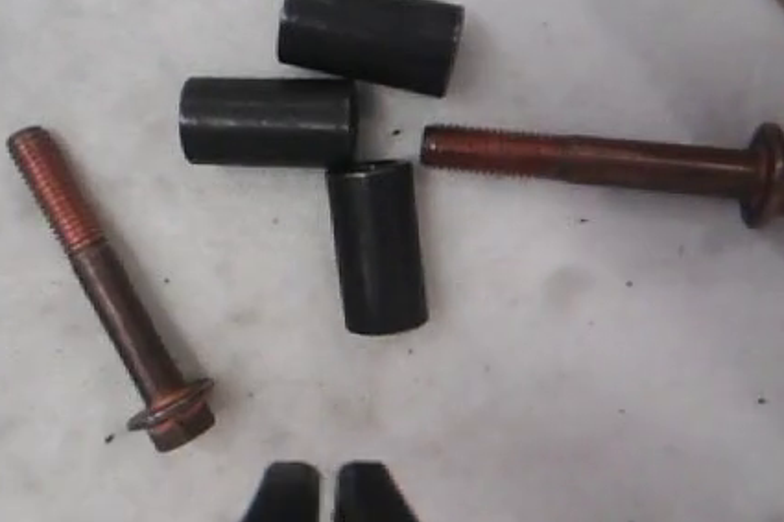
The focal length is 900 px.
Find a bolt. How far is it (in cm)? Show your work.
Position in the image: (176, 414)
Endpoints: (57, 143), (186, 443)
Size in pixels = √((186 − 57)² + (443 − 143)²) = 327 px
Actual size ≈ 7.2 cm
Depth = focal length × actual size ÷ size in pixels = 900 × 7.2 ÷ 327 = 19.8 cm
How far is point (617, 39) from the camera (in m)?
0.184
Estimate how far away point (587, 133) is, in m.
0.188
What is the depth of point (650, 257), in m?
0.193
